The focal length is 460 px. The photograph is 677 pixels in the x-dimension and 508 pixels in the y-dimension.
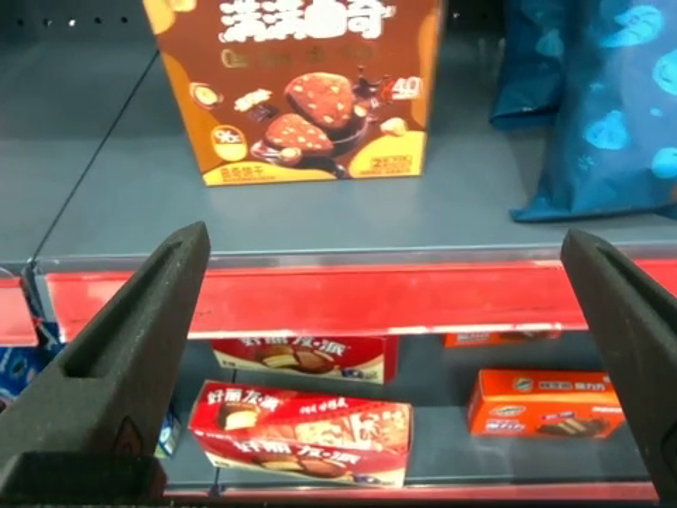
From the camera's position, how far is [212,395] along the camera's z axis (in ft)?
1.681

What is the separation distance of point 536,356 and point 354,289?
473mm

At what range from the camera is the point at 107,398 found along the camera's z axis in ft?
0.238

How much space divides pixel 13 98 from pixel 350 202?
294mm

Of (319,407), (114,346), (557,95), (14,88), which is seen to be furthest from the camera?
(319,407)

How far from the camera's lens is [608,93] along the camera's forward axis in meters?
0.211

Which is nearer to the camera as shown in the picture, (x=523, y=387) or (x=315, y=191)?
(x=315, y=191)

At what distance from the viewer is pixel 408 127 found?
0.262 meters

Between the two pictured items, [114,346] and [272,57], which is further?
[272,57]

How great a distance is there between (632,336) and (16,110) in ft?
1.395

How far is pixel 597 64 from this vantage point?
0.704 feet

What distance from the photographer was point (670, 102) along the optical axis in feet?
0.663

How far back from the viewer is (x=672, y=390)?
0.077 m

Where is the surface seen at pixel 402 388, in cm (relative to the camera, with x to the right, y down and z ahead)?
(8.6, 17.9, 61.3)

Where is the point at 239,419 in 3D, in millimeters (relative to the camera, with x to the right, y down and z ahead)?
(-105, 175, 494)

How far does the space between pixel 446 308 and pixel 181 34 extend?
0.630 feet

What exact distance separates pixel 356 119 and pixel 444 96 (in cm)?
12.6

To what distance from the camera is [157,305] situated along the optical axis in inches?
3.62

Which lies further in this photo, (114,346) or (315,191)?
(315,191)

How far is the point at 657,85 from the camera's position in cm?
20.3

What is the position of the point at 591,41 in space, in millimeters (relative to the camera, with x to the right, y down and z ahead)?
(122, -103, 217)

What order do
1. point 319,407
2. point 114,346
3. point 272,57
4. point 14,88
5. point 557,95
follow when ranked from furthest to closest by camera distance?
point 319,407 > point 14,88 > point 557,95 > point 272,57 > point 114,346

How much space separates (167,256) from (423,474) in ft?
1.734
